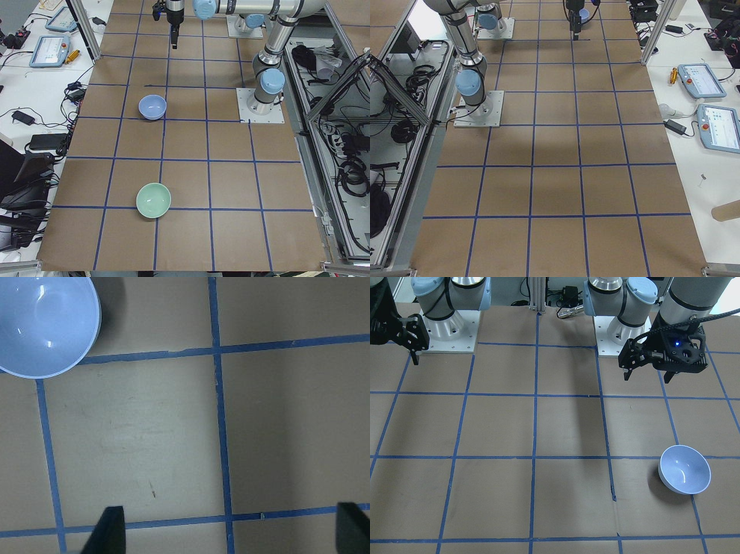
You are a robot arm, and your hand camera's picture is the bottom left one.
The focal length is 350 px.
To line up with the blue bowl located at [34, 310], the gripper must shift left.
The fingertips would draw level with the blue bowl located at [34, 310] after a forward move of 29.6 centimeters.
